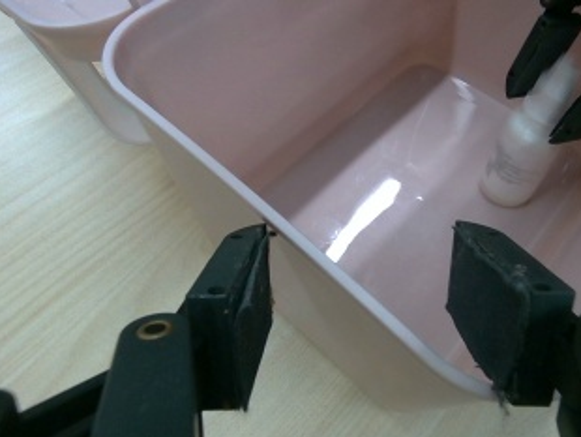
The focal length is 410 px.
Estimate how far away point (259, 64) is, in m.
0.186
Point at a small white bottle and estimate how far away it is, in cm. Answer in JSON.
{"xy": [518, 164], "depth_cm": 21.8}
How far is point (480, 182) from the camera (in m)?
0.252
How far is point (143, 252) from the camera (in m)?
0.230
